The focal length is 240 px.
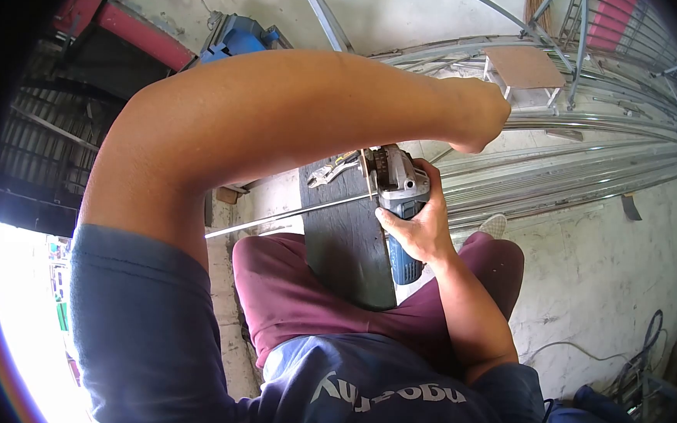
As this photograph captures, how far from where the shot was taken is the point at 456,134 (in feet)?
0.607

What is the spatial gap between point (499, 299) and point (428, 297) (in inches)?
6.25

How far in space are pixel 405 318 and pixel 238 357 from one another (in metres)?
1.211

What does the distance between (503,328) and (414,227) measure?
0.241 meters

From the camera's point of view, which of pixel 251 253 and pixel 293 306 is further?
pixel 251 253

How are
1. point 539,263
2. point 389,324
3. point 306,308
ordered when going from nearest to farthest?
point 389,324, point 306,308, point 539,263

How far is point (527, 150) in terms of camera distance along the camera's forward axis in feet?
2.794

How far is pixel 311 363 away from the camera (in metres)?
0.267

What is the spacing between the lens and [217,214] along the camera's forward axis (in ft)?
4.467

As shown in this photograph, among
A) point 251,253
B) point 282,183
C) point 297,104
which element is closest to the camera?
point 297,104

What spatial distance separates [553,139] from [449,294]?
1164 millimetres

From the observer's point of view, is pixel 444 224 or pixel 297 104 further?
pixel 444 224

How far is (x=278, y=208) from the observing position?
1319 millimetres

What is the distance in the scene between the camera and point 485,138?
0.208m

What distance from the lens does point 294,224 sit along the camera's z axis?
3.952 ft

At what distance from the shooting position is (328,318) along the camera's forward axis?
1.605ft

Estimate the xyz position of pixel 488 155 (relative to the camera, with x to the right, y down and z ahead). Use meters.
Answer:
(0.707, -0.274, 0.949)

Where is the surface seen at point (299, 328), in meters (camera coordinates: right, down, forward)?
(-0.094, 0.265, 0.493)

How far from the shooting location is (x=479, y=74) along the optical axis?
0.995 meters

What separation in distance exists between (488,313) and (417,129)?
1.049 feet

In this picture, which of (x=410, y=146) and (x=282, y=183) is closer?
(x=410, y=146)

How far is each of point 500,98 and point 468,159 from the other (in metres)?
0.883

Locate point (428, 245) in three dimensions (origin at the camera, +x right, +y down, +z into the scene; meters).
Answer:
(0.130, 0.049, 0.326)
